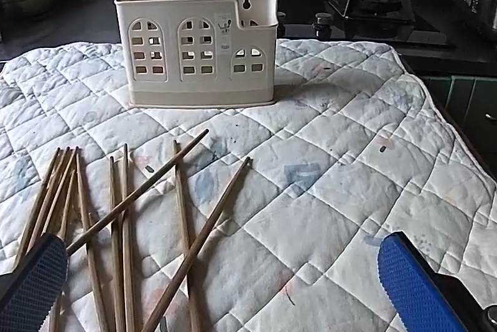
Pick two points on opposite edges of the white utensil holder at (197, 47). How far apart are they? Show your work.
Physical span: about 18.8 cm
Opposite edges: (123, 46), (275, 46)
Span in pixels = 275 - 123 = 152 px
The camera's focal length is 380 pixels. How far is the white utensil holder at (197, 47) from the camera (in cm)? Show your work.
Depth = focal length * physical span / span in pixels = 380 * 18.8 / 152 = 47.0 cm
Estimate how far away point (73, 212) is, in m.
0.34
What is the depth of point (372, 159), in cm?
39.2
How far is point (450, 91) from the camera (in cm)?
74.4
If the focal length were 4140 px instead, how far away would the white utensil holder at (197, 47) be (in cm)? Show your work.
Depth = focal length * physical span / span in pixels = 4140 * 18.8 / 152 = 512.1 cm
